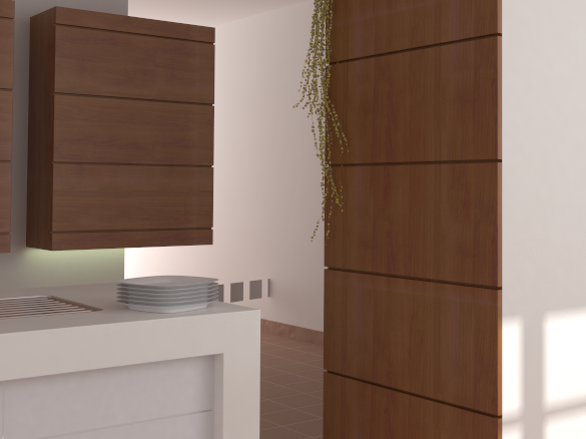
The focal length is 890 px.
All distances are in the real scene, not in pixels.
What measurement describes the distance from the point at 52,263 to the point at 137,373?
2.80m

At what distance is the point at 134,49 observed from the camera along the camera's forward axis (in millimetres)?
4622

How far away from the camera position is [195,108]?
4.84 meters

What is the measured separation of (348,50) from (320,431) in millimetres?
1790

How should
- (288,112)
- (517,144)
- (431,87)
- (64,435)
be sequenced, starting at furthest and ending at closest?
(288,112) > (431,87) > (517,144) > (64,435)

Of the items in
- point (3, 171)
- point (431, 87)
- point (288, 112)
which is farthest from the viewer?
point (288, 112)

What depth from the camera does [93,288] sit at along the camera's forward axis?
9.16 ft

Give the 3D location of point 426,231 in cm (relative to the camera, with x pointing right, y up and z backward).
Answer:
(46, -4, -303)

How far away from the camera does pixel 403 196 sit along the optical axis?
3.12 metres

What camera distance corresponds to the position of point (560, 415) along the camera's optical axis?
2.97 meters

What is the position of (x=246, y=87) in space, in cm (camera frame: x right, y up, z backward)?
(-37, 106, -715)

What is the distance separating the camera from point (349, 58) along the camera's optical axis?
11.0 ft

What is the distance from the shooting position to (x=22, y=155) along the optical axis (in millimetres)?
4685

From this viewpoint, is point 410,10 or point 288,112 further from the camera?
point 288,112

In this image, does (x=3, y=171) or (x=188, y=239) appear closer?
(x=3, y=171)

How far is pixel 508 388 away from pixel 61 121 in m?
2.62

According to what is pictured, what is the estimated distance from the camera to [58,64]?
439 centimetres

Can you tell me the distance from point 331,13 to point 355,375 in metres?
1.38

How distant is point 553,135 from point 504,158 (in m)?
0.26

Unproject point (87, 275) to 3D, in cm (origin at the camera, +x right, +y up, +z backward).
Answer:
(-111, -30, -491)

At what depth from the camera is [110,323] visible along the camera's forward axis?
2071 millimetres

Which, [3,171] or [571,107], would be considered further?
[3,171]

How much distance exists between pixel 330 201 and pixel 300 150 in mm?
3125
